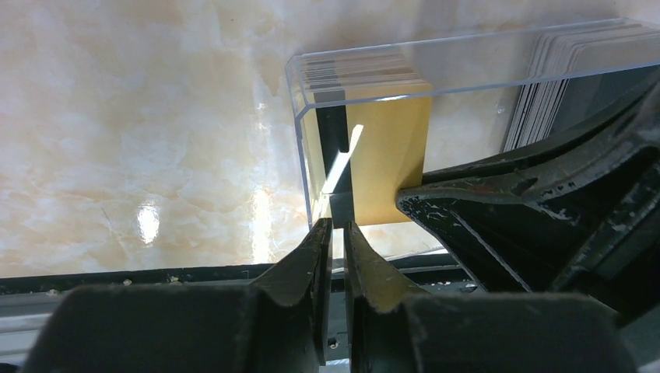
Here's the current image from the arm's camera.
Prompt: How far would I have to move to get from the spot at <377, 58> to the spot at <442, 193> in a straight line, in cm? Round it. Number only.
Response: 7

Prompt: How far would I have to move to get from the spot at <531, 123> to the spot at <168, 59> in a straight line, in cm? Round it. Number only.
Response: 20

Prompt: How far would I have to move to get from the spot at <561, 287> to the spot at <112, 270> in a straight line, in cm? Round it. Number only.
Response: 26

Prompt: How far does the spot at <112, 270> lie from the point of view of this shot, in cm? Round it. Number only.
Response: 23

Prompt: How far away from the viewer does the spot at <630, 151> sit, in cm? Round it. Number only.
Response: 8

